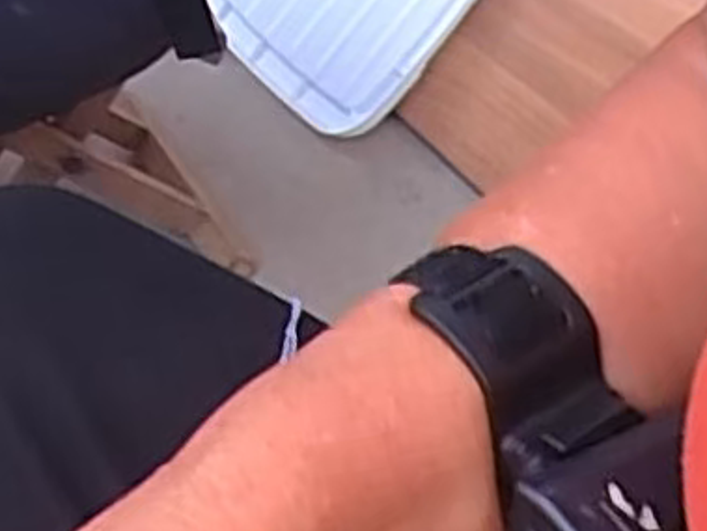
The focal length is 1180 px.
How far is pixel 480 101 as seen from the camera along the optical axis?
3.496ft

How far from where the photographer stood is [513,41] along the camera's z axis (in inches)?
41.62

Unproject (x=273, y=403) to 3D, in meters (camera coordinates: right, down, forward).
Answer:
(-0.018, 0.031, 0.264)

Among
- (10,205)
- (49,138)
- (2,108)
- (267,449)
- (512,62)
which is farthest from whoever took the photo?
(512,62)

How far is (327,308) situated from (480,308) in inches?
26.99

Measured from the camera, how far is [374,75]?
3.665ft

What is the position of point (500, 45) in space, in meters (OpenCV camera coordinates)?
(0.132, -0.198, 1.062)

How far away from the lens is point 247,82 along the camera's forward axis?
1.18 metres

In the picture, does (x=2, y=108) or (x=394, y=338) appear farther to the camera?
(x=2, y=108)

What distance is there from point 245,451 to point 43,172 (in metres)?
0.69

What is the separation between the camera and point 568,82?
3.324 ft

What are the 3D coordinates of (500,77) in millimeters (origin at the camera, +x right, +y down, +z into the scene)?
(131, -168, 1054)

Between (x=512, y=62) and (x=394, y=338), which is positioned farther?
(x=512, y=62)

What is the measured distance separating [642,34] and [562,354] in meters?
0.74

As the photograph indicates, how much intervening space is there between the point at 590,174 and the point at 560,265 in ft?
0.10

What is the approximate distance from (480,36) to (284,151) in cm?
20.9

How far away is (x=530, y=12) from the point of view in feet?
3.44

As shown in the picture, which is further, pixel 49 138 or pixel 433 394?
pixel 49 138

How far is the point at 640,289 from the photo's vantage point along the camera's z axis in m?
0.30

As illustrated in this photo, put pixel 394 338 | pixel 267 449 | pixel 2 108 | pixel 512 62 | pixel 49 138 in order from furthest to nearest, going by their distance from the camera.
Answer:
pixel 512 62, pixel 49 138, pixel 2 108, pixel 394 338, pixel 267 449

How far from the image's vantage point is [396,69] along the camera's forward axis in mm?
1098

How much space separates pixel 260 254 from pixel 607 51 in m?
0.34

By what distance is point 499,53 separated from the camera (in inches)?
41.79
